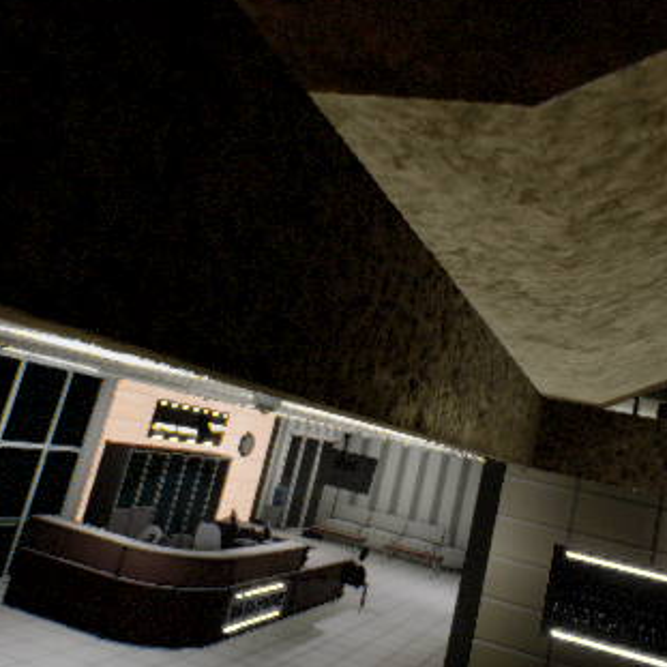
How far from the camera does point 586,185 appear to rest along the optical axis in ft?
2.62

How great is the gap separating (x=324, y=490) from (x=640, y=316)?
68.4 ft

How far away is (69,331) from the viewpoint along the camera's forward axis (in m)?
0.57

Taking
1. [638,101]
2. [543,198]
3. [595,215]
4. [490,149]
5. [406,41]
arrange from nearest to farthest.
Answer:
[406,41] → [638,101] → [490,149] → [543,198] → [595,215]

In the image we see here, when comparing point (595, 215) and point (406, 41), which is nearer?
point (406, 41)

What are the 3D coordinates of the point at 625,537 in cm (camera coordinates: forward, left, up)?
(796, -357, -248)

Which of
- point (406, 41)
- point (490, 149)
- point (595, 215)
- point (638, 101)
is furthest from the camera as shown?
point (595, 215)

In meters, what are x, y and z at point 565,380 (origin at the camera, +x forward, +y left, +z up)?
(2.24, -0.80, -0.16)

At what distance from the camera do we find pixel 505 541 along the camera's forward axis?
852 centimetres

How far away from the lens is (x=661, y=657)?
7494 millimetres

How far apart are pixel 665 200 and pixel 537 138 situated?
343 mm

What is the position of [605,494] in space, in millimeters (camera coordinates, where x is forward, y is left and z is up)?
(8142, -3403, -1999)

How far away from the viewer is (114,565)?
9.75 m

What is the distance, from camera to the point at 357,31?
1.92 ft

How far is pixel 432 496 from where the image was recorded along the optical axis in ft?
68.8

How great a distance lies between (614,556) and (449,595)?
9297 millimetres

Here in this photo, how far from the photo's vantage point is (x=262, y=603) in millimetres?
11145

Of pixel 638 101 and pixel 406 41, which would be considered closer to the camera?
pixel 406 41

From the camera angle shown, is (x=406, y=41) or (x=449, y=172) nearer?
(x=406, y=41)

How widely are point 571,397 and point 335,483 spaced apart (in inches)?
559

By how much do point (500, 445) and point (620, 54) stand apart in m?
1.64

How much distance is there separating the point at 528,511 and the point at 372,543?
12744 millimetres

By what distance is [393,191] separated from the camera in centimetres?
94
